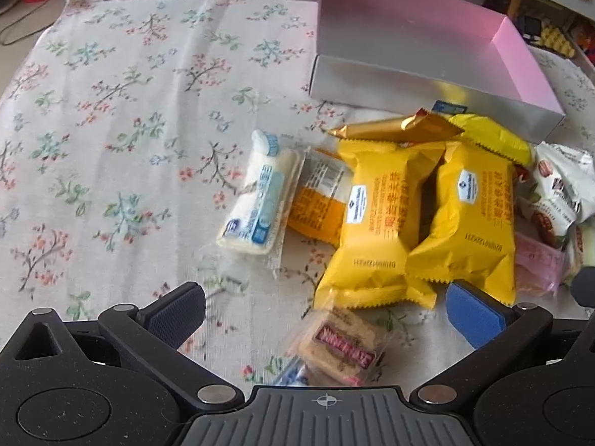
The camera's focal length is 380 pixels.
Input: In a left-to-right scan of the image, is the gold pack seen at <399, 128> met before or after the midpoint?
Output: After
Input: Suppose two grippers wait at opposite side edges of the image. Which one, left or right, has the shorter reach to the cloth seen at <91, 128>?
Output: Left
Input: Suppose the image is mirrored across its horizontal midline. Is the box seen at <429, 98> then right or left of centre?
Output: Right
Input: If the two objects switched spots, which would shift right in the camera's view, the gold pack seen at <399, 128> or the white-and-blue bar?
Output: The white-and-blue bar
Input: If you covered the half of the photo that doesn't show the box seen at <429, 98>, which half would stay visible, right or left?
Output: Right
